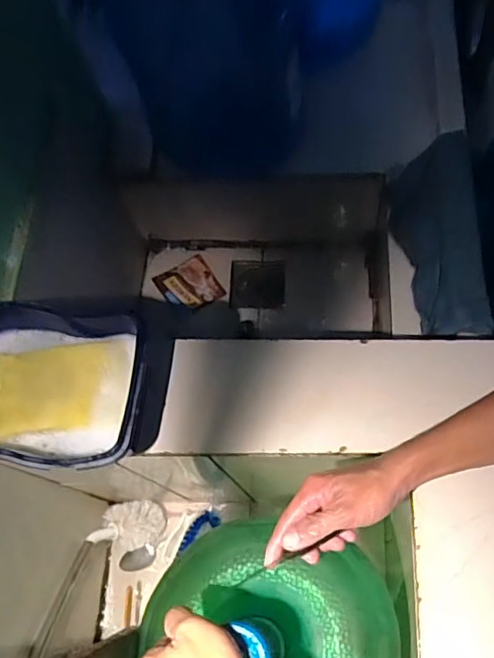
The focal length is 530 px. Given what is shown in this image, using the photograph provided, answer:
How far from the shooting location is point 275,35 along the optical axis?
94.0cm

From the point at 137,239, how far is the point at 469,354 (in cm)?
72.9

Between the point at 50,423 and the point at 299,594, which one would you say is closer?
the point at 299,594

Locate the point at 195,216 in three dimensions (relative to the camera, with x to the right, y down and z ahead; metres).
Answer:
(-0.080, -0.198, 1.057)

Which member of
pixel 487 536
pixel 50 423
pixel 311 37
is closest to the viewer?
pixel 487 536

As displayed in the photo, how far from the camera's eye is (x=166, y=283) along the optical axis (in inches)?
43.45

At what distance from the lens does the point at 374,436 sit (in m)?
0.550

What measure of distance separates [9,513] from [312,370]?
538mm

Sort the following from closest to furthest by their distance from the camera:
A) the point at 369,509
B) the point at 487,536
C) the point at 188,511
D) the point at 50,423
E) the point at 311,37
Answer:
the point at 369,509 < the point at 487,536 < the point at 50,423 < the point at 188,511 < the point at 311,37

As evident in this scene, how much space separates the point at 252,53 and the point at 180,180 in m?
0.239

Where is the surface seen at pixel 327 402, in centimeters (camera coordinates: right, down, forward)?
(9.4, 8.5, 57.6)

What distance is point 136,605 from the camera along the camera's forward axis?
0.851m

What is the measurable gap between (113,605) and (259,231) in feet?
2.354

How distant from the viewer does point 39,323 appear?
0.623 meters

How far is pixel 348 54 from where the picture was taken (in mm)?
1069

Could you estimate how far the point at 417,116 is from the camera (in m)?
1.160

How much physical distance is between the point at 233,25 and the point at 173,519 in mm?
798

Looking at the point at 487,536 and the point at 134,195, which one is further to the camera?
the point at 134,195

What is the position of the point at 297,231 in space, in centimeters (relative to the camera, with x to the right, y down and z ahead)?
(11.3, -18.2, 108.0)

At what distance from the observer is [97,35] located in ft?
2.955

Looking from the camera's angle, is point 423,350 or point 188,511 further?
point 188,511

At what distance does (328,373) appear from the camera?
590 millimetres

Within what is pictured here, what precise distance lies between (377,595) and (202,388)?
28.5cm
